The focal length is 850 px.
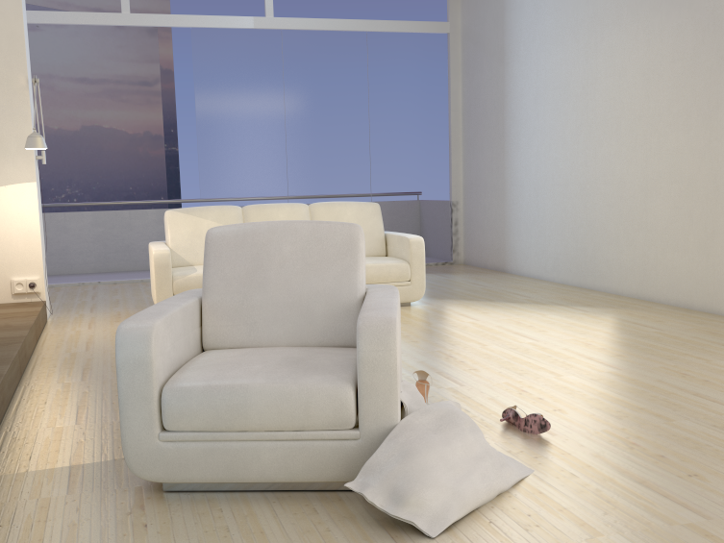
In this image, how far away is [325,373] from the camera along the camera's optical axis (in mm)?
2791

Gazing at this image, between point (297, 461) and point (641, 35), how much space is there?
211 inches

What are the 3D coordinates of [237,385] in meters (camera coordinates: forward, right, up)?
(2.72, -0.40, -0.37)

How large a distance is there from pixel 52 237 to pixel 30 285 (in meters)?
3.75

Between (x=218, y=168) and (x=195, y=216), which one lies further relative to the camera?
(x=218, y=168)

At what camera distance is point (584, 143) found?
25.3ft

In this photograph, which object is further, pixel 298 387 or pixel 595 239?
pixel 595 239

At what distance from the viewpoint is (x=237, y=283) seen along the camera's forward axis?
3.28 metres

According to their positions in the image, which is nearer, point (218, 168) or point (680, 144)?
point (680, 144)

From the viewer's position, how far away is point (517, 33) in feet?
28.9

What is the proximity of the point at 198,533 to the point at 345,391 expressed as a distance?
624mm

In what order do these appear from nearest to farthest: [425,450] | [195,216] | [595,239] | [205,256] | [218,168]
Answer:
[425,450]
[205,256]
[195,216]
[595,239]
[218,168]

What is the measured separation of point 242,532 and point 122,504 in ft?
1.61

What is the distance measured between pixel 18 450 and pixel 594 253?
5.57m

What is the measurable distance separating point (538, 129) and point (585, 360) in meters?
4.29

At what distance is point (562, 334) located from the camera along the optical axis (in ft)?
18.0

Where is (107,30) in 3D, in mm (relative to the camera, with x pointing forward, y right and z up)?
(15052, -4449, 4209)

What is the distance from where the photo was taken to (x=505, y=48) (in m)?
9.10

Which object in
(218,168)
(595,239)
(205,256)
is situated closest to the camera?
(205,256)

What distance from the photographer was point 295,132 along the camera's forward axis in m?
9.77

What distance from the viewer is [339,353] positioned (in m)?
3.10

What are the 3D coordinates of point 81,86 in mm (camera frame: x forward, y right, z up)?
(14612, -4773, 3134)

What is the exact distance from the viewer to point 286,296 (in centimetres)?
326
